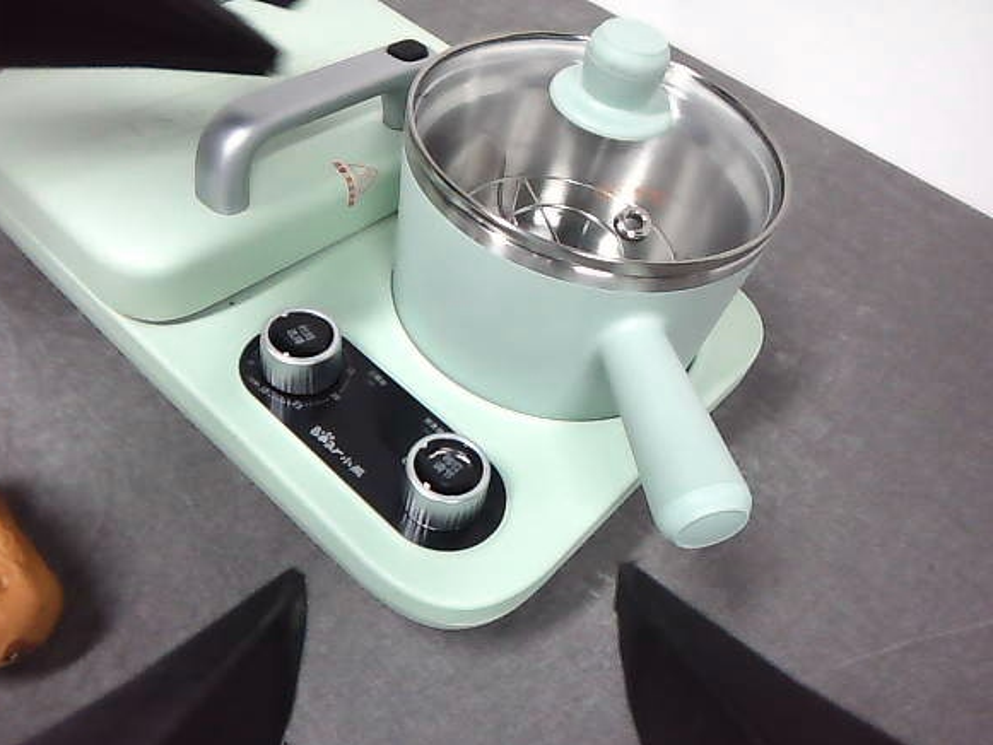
Q: How far off is the pot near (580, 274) from the fingertips in each gripper direction in cm? Reply in plain English.
A: The displacement from the fingertips to the pot in the end-effector frame is 4.2 centimeters to the right, 1.7 centimeters up and 16.8 centimeters forward.
Q: Determine the left-right offset of the lid near (588, 158) from the fingertips. Give it in cm. Reply in plain English.
A: The TCP must translate sideways to align with the lid near (588, 158), by 4.8 centimeters to the right.
Q: Tell me how far into the scene the lid near (588, 158) sits, measured from the camera. Give it in cm. Reply in plain English.
A: Looking through the camera, the lid near (588, 158) is about 29.1 centimeters away.
